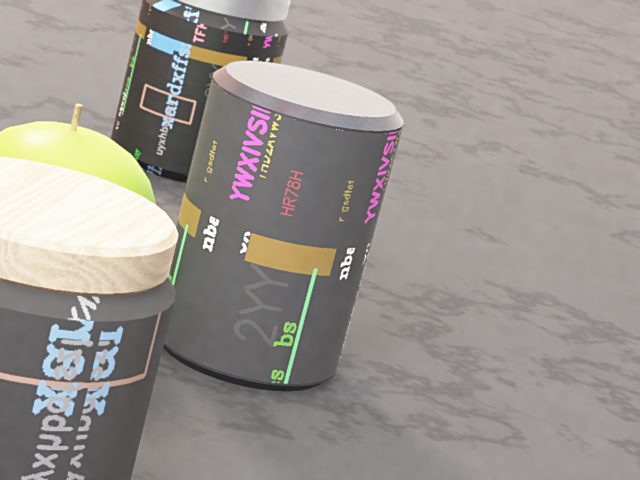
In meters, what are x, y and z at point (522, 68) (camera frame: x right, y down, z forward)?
(0.154, -0.131, 1.579)

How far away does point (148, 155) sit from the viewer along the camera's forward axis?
102.2 centimetres

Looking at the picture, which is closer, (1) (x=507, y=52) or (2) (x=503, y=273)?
(2) (x=503, y=273)

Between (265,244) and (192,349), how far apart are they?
0.05 m

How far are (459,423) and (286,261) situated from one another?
0.324 ft

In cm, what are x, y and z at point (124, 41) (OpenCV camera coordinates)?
(-12.4, -12.5, 131.1)

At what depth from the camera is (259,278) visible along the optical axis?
0.76 meters

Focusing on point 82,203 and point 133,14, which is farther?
point 133,14

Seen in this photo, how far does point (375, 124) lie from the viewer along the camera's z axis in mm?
758

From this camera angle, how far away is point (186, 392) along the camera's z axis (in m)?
0.76

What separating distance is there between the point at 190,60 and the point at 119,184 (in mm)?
250

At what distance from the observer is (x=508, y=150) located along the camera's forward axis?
4.228ft

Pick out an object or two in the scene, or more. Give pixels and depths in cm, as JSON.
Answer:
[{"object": "can", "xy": [277, 224], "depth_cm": 75.6}]

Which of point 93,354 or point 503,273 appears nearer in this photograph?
point 93,354

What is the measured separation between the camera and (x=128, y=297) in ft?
1.92

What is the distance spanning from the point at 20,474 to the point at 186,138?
0.45m

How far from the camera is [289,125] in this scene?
74.6 centimetres

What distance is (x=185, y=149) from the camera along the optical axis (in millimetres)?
1017
